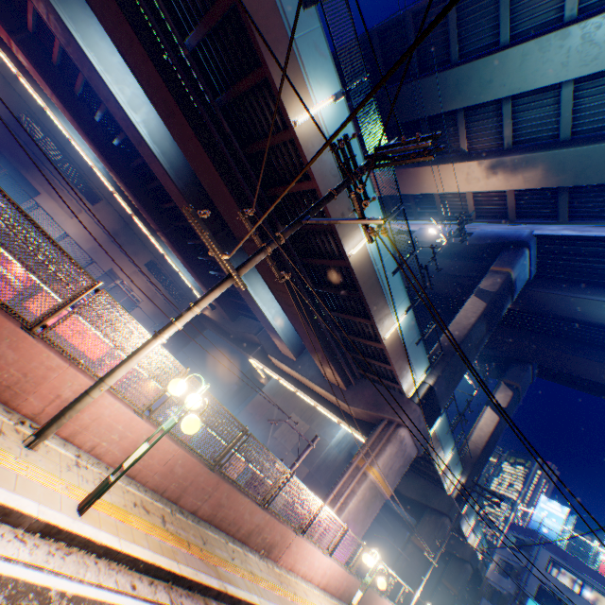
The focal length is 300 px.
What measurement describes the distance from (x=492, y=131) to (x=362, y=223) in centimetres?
1996

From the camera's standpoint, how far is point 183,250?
27.5 meters

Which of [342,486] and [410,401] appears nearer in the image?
[342,486]

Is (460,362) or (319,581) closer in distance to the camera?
(319,581)

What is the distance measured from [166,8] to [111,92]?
5796 millimetres

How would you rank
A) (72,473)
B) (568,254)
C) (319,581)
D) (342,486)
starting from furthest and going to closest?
(568,254) → (342,486) → (319,581) → (72,473)

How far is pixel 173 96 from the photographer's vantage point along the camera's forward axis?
10305 millimetres

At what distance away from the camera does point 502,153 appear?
62.0ft

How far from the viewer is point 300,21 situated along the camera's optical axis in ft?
29.1

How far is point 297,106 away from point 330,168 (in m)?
2.21

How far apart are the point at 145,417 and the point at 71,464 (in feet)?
4.62

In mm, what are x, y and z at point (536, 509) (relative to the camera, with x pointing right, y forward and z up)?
(28448, 36781, -25230)

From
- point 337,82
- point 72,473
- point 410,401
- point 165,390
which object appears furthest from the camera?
point 410,401

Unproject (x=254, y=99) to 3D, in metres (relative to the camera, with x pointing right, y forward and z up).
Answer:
(-1.61, 10.19, 6.83)

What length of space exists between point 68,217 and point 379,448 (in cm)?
4481

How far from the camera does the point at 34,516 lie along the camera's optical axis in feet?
12.0

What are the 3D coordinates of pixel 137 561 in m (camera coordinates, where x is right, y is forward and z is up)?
(-2.51, 4.60, -3.95)

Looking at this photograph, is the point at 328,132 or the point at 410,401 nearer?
the point at 328,132

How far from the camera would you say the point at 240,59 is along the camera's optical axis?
9.34 m

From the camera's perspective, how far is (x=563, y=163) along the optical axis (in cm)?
1658

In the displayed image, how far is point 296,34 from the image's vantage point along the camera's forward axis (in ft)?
29.1

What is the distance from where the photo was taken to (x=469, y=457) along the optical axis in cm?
2653

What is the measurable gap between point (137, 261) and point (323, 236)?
40.6m
